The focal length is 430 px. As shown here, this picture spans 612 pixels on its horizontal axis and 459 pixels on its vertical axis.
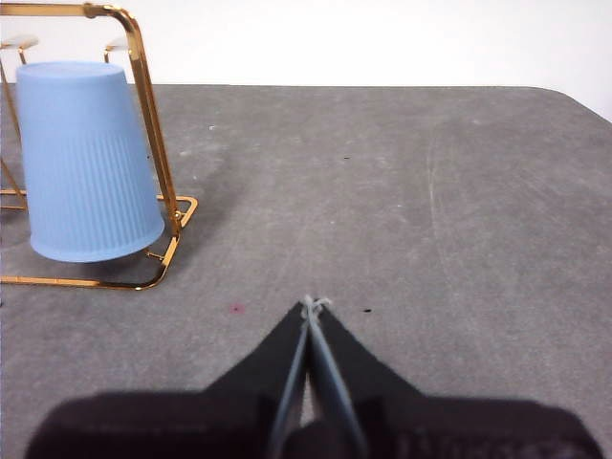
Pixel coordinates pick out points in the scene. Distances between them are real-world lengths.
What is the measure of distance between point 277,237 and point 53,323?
16.8 centimetres

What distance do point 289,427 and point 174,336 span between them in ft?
0.658

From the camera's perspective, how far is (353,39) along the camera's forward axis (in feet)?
2.255

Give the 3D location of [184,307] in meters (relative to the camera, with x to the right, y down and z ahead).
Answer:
(-0.087, 0.053, 0.290)

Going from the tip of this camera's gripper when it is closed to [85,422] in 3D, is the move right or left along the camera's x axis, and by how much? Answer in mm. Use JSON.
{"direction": "left", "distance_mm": 27}

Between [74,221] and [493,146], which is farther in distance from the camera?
[493,146]

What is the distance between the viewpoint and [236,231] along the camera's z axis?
0.364 meters

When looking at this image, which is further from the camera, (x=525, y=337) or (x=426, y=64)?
(x=426, y=64)

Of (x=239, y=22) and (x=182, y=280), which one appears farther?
(x=239, y=22)

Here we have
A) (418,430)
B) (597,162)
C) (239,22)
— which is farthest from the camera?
(239,22)

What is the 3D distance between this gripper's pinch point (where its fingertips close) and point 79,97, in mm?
183

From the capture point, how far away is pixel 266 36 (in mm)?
679

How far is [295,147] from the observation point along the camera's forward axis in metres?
0.510

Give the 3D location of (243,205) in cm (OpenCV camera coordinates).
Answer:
(-6.5, -2.1, 40.0)

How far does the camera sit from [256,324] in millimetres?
279

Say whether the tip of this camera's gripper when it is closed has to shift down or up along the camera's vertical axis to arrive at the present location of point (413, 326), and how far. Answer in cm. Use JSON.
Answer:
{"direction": "down", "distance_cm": 3.8}

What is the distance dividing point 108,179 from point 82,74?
5.8cm

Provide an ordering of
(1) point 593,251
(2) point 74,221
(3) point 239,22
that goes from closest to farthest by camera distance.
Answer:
(2) point 74,221 < (1) point 593,251 < (3) point 239,22

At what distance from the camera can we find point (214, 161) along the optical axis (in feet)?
1.564

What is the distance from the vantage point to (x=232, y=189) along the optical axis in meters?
0.424

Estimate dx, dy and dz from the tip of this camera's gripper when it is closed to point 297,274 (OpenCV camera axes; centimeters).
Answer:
(-1.2, 0.9, 18.6)

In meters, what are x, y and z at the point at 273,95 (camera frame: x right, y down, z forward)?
(-0.063, -0.208, 0.672)

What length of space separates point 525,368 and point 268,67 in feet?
1.971

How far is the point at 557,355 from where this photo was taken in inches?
10.35

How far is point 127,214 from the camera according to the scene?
26.6 centimetres

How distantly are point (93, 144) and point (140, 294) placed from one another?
11.0 cm

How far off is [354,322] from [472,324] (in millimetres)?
77
